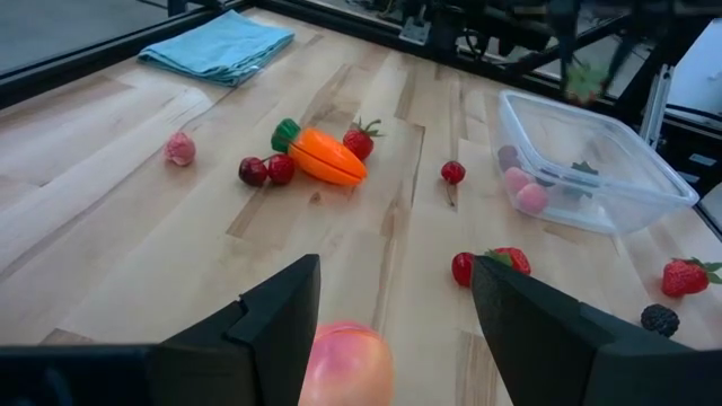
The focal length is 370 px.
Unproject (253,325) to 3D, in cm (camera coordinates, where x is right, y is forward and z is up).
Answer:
(-2.0, 6.4, -2.1)

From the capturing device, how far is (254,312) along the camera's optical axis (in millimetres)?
69

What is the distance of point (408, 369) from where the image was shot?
0.770 feet

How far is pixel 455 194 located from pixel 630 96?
527 millimetres

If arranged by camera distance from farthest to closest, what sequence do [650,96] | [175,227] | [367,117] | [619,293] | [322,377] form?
[650,96], [367,117], [619,293], [175,227], [322,377]

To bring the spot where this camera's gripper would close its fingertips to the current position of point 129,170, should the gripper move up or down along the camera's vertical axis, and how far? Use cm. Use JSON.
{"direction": "up", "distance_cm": 5.0}

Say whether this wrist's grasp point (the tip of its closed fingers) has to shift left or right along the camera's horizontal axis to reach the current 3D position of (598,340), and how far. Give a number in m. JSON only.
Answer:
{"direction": "right", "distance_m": 0.029}

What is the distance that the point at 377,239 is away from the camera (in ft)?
1.04

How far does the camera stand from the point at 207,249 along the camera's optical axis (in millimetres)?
268

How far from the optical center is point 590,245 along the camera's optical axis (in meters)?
0.38

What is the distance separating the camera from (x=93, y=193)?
11.12 inches

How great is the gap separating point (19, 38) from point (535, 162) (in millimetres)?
2877

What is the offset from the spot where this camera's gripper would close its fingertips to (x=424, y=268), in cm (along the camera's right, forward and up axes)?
(4.0, 19.2, -3.2)

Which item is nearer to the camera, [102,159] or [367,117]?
[102,159]

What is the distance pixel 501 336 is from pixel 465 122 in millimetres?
485

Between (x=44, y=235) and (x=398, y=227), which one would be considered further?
(x=398, y=227)

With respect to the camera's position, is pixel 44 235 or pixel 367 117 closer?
pixel 44 235

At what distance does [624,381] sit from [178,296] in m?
0.24

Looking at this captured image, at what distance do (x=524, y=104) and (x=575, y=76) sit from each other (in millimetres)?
142

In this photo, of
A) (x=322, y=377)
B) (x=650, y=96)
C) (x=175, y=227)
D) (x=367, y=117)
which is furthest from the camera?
(x=650, y=96)

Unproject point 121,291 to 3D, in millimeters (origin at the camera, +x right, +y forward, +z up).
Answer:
(-154, 230, -54)

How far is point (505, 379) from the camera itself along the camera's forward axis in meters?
0.09

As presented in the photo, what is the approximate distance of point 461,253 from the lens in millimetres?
297

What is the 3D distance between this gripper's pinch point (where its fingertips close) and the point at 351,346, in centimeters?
10.1

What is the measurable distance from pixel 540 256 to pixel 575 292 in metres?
0.04

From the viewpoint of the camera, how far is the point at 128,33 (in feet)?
1.54

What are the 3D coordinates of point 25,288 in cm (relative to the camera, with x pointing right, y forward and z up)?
(-20.4, 21.8, -4.9)
